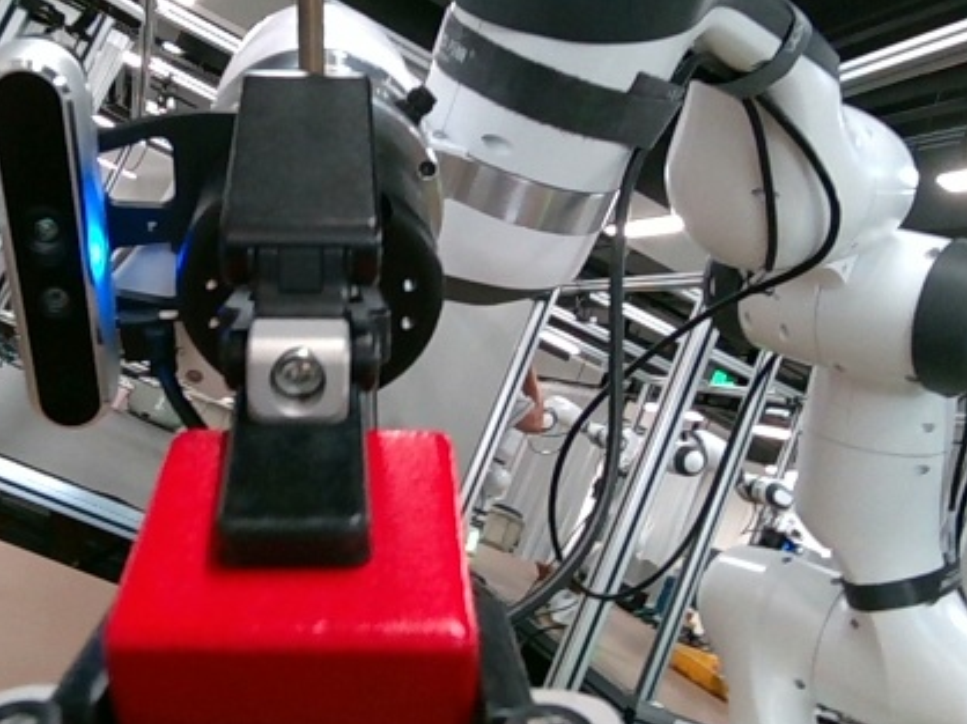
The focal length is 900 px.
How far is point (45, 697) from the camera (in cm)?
12.4
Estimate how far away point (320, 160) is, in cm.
16.4
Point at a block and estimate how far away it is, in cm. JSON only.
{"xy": [290, 662], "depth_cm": 12.1}
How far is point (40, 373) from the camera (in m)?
0.219
